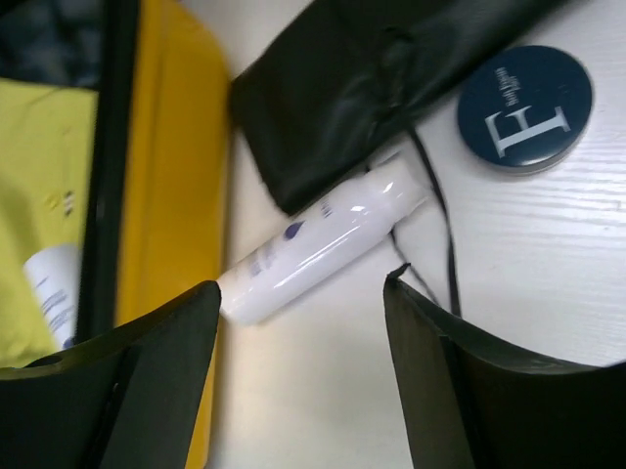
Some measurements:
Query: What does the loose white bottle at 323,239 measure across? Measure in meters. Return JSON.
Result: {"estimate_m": 0.042}
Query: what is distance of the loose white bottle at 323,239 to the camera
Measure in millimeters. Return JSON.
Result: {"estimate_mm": 232}
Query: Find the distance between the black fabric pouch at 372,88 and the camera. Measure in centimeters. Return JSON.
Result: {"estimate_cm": 22.9}
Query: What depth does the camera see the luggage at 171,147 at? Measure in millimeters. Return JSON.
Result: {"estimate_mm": 249}
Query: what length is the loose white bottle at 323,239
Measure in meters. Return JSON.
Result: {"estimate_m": 0.154}
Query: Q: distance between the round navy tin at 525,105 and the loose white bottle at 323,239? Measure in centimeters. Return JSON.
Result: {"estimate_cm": 12.8}
